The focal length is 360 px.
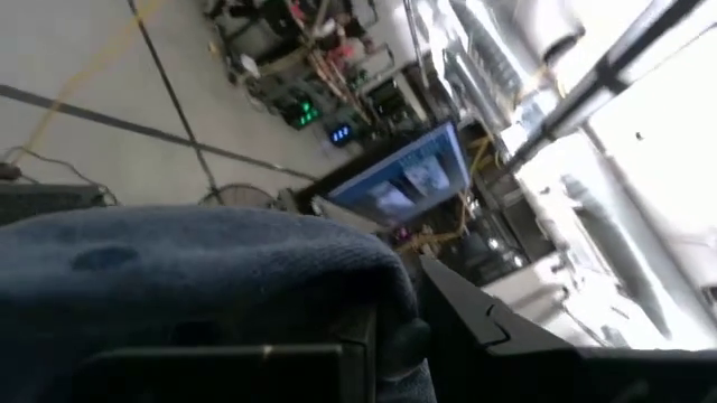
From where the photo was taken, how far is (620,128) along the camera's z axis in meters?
3.239

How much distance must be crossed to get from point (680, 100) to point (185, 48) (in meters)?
4.248

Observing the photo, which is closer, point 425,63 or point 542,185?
point 542,185

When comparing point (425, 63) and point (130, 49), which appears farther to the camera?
point (425, 63)

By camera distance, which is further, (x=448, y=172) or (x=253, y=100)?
(x=253, y=100)

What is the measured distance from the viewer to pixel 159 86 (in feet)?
9.448

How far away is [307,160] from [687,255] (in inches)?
168.65

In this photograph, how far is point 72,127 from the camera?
6.330 ft

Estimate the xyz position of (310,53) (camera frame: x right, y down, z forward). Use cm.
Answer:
(-67.9, -203.5, 484.4)

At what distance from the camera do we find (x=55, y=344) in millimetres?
92

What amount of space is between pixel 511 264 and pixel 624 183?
5.261 feet

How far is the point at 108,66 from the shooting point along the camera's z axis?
2.461m

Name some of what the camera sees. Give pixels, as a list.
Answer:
- blue cloth (192, 269)

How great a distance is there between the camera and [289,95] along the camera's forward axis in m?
5.329

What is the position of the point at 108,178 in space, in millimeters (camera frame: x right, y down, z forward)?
(-1378, -144, 1954)

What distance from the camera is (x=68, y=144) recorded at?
184.7 centimetres

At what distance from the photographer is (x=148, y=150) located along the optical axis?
7.769 feet

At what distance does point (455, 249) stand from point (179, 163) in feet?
10.173
